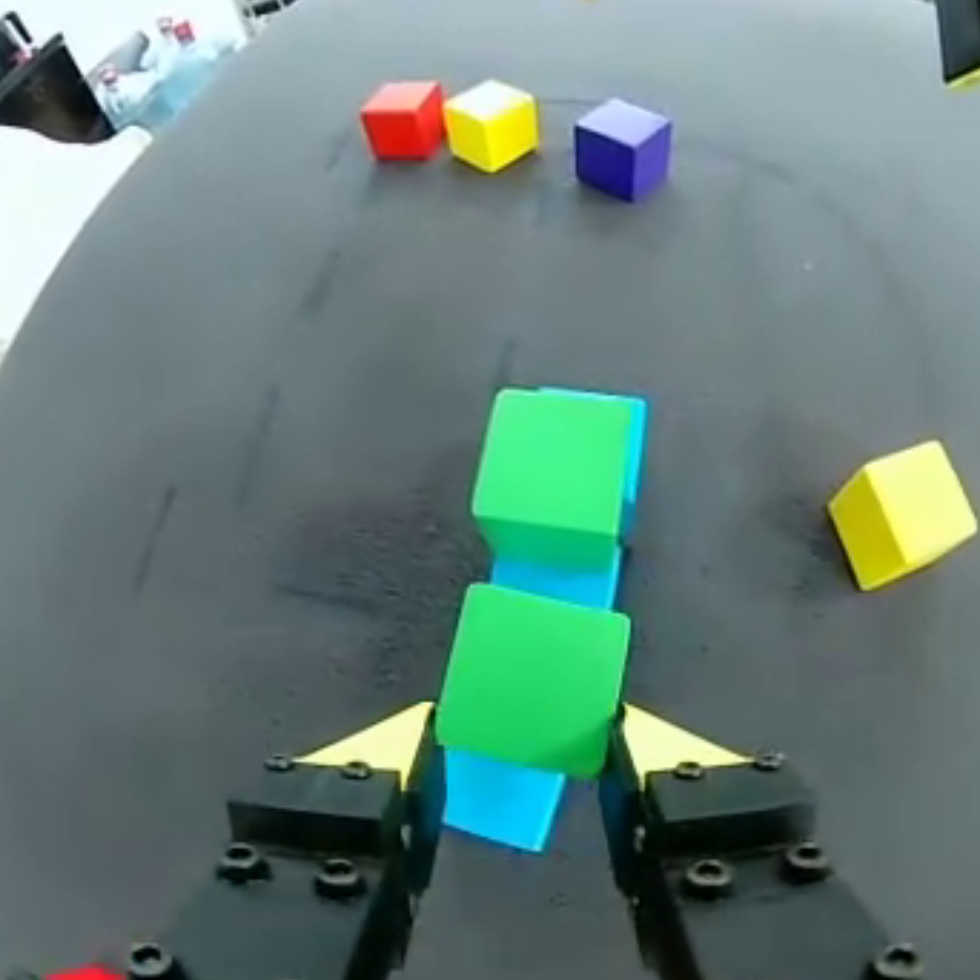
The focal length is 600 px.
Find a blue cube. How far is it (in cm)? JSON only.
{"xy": [623, 141], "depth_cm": 21.0}
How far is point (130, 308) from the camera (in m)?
0.247
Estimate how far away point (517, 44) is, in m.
0.312
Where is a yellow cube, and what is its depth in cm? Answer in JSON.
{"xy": [904, 514], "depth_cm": 14.0}
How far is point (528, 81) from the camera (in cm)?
28.8
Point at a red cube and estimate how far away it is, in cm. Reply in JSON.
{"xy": [399, 118], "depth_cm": 24.3}
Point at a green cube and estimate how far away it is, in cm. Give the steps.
Location: (534, 663)
Endpoints: (451, 662), (618, 700)
Size in the image = sqrt((618 - 451)^2 + (700 - 662)^2) = 171 px
Actual size: about 3.1 cm
Distance from the camera = focal length * actual size / size in the image = 600 * 3.1 / 171 = 10.9 cm
